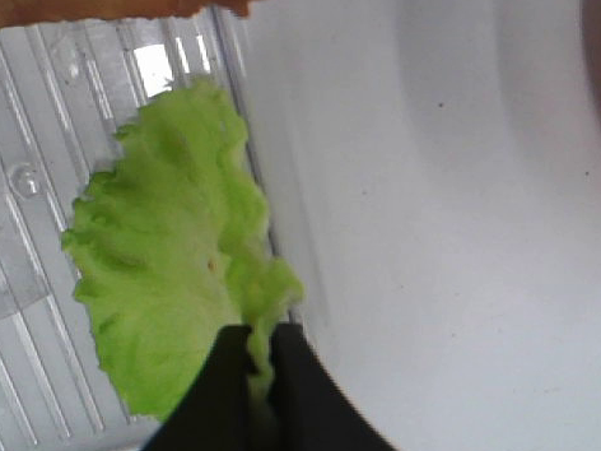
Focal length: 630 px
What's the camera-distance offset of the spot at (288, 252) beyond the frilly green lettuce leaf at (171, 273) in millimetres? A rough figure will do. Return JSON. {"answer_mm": 26}
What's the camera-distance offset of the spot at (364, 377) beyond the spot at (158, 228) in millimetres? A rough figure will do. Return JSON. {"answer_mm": 42}
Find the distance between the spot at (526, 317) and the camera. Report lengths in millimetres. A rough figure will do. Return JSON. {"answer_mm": 200}
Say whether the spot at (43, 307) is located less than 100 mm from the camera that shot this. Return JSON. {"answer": false}
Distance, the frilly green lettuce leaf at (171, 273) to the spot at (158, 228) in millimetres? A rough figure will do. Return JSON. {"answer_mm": 12}
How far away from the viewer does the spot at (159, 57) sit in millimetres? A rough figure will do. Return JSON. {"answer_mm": 161}
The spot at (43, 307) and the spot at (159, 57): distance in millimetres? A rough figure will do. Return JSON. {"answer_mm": 82}
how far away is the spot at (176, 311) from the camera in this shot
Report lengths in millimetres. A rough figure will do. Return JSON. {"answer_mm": 162}
